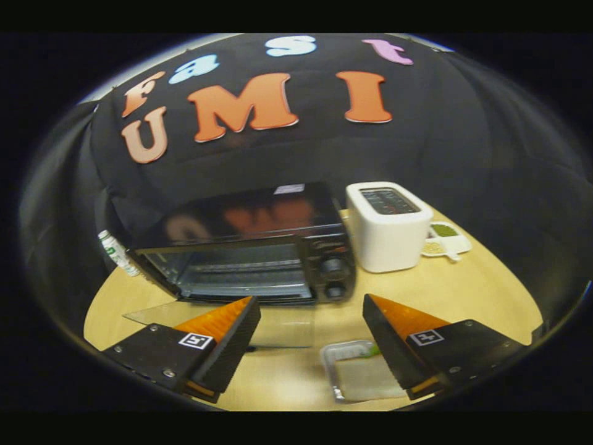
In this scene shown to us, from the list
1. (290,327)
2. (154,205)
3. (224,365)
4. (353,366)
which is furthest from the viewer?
(154,205)

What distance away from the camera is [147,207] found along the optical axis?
771 millimetres

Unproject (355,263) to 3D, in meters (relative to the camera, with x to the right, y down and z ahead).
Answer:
(0.077, 0.062, 0.252)

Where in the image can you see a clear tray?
(351,371)

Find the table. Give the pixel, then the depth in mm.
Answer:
(466, 290), 270 mm

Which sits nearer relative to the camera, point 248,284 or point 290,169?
point 248,284

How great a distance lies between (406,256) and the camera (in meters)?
0.34

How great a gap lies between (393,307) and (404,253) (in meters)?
0.27

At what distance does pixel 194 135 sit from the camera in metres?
0.59

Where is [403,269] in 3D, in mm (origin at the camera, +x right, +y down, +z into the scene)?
(222, 113, 371)

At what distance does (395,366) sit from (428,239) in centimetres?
45.8

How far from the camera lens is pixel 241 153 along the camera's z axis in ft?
2.08

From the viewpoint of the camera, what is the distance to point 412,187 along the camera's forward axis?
2.209 feet

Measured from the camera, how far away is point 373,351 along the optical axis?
0.22 metres

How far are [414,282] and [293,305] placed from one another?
0.786ft

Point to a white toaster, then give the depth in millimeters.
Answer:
(388, 228), 312 millimeters

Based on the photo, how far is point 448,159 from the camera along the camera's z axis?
23.11 inches

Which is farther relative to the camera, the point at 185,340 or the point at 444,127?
the point at 444,127

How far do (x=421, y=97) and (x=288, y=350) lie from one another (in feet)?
2.91

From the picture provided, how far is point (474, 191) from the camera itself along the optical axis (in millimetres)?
637

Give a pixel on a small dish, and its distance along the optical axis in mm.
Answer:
[447, 240], 409 mm

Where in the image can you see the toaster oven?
(256, 247)
